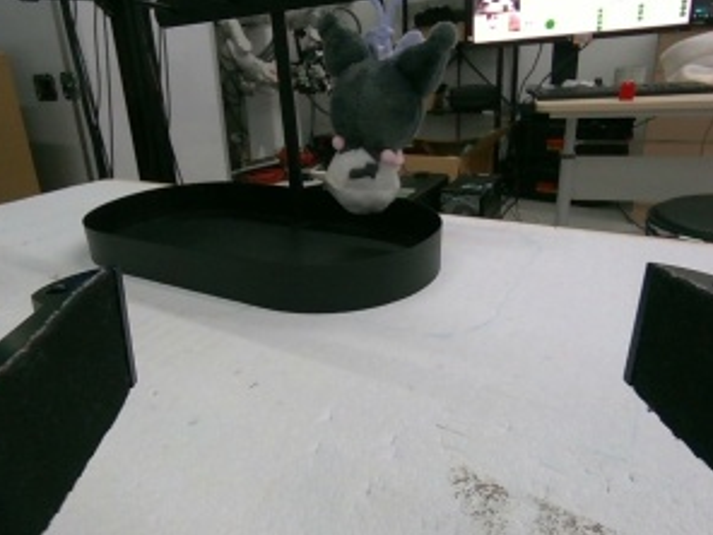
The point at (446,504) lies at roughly 0.168 metres from the camera.
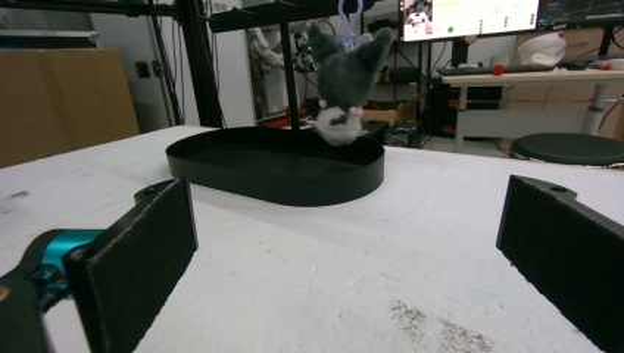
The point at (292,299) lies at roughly 0.187 metres from the camera.
